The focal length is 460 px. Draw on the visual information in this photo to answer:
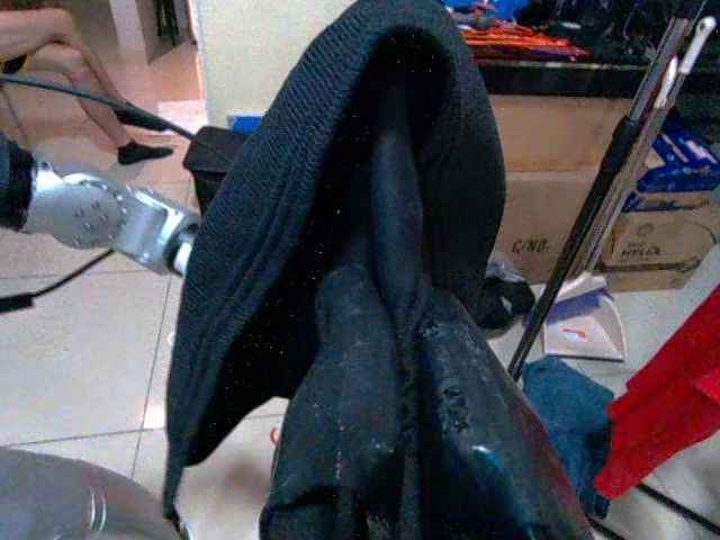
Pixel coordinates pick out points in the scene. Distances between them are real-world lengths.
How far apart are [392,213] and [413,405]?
3.8 centimetres

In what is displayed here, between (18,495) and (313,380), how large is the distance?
39.1 cm

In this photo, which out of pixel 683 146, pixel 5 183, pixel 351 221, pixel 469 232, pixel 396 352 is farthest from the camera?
pixel 683 146

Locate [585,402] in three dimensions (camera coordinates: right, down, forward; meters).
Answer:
(0.498, 0.306, 0.991)

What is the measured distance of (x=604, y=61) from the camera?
0.988 metres

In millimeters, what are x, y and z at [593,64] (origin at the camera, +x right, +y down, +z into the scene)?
(509, -435, 979)

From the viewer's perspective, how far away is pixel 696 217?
3.963 feet

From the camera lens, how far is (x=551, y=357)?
112.7cm

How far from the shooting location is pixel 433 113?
97 millimetres

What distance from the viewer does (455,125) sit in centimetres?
9.7

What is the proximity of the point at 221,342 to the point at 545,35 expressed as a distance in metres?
1.222

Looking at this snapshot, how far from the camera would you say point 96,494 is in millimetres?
388

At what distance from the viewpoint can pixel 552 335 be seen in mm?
1196

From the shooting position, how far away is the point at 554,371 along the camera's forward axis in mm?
1067

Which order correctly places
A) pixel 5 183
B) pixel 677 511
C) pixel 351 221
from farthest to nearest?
pixel 677 511 → pixel 5 183 → pixel 351 221

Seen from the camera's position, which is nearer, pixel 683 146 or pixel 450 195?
pixel 450 195

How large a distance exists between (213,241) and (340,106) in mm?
40

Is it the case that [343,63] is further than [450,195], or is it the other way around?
[450,195]

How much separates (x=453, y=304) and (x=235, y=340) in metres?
0.049

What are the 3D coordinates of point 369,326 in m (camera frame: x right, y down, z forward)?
(0.001, 0.010, 0.068)

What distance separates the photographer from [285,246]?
0.091 metres

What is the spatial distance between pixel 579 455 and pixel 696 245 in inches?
29.30
